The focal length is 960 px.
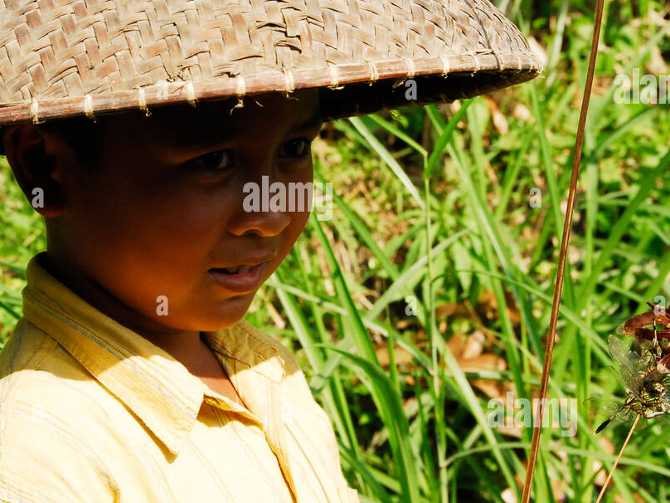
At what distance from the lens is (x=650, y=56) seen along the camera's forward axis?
10.4ft

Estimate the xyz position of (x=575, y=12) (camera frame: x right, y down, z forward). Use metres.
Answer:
(0.85, -0.85, 3.44)

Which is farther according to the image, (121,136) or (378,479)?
(378,479)

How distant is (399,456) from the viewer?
1714mm

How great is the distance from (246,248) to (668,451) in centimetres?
127

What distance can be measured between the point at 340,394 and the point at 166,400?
2.97 feet

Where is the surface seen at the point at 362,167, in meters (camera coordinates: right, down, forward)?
(0.09, -0.26, 2.98)

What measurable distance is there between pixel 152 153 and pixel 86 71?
6.4 inches

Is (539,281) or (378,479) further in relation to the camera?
(539,281)

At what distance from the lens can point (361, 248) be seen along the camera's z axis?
2732 millimetres

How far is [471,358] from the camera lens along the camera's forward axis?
239cm

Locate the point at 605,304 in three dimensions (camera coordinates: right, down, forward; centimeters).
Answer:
(66, 13, 238)

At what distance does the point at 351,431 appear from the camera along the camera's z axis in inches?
73.7

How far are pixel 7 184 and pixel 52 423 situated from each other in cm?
197

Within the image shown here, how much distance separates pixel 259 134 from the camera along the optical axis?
38.9 inches

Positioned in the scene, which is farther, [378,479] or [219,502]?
[378,479]

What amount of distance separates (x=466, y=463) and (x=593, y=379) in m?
0.36

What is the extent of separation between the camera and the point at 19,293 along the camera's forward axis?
2243 millimetres

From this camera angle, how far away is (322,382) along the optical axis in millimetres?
1815

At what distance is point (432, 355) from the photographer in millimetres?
1861

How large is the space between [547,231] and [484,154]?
605 millimetres

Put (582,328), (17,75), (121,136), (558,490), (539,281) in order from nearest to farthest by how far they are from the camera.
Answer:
(17,75)
(121,136)
(582,328)
(558,490)
(539,281)

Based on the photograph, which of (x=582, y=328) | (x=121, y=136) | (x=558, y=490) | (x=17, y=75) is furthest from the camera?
(x=558, y=490)
